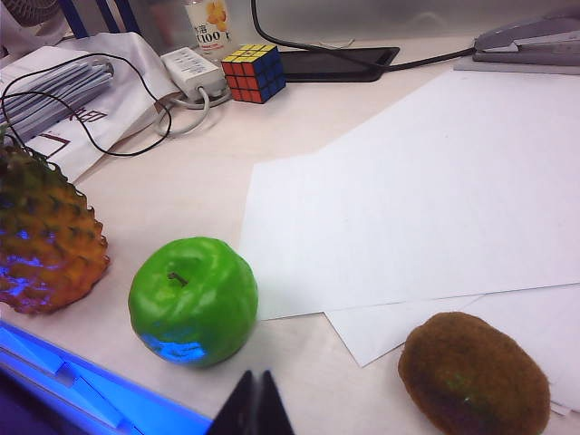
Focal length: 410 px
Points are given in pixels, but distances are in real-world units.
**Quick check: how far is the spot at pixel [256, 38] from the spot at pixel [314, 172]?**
17.6in

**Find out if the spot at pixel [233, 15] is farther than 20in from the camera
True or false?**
True

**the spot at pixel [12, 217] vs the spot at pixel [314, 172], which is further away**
The spot at pixel [314, 172]

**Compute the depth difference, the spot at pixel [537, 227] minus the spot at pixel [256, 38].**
-17.8in

